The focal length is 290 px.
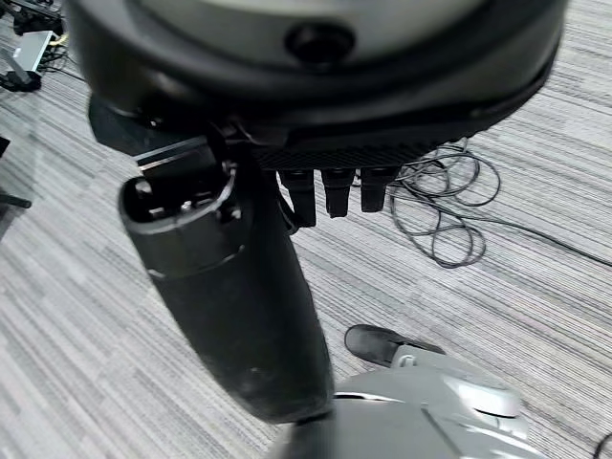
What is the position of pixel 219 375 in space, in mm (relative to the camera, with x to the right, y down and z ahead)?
(-23, 37, 77)

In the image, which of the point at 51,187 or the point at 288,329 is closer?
the point at 288,329

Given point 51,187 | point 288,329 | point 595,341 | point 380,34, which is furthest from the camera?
point 51,187

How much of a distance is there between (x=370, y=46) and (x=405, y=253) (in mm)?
618

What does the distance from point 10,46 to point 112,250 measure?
3.866ft

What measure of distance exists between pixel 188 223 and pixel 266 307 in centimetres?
2.7

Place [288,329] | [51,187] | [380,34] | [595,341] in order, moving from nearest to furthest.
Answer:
[380,34], [288,329], [595,341], [51,187]

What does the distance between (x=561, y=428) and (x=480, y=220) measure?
0.392 metres

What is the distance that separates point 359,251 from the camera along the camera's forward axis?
64.7cm

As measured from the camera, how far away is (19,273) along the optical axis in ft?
3.075

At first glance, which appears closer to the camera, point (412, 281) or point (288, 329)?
point (288, 329)

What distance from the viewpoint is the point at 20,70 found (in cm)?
105.4

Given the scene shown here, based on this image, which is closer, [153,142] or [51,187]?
[153,142]

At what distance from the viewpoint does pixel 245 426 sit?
23.98 inches

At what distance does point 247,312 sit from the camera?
0.220ft

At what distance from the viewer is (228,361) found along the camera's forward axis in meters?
0.073

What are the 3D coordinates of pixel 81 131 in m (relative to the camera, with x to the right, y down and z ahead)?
(-0.749, -0.357, 0.973)

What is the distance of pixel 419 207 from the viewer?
636 mm

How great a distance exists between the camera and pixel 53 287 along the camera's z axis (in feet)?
2.850

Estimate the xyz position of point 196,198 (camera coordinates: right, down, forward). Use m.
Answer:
(-0.024, -0.009, 0.063)

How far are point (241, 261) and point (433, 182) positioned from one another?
0.661 m

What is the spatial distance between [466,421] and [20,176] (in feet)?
4.785

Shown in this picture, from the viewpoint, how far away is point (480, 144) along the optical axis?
0.632 meters
